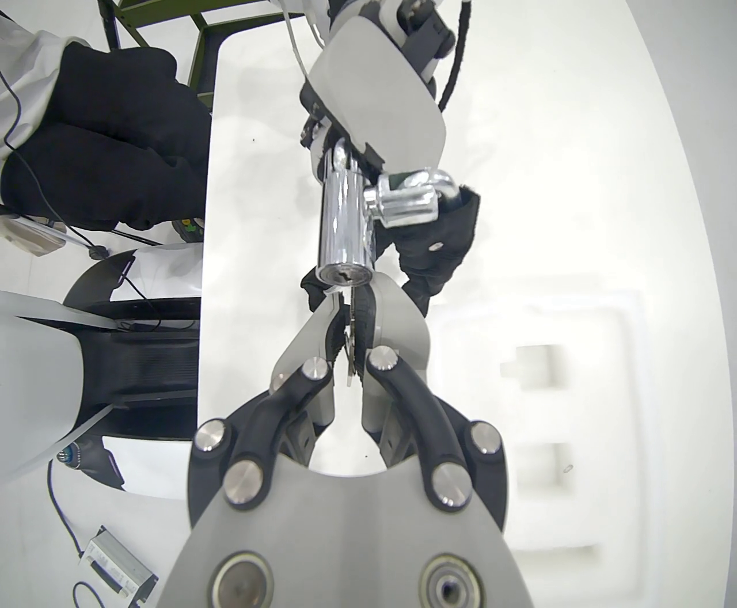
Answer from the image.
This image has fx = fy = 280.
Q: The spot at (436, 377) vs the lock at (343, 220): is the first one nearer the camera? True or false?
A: False.
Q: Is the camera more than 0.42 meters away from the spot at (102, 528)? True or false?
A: True.
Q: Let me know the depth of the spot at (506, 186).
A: ~30.8 centimeters.
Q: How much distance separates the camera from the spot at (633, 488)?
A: ~22.0 centimeters.
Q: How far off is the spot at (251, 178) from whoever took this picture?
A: ~36.6 centimeters.
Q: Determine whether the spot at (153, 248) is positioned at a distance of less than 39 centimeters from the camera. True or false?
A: False.
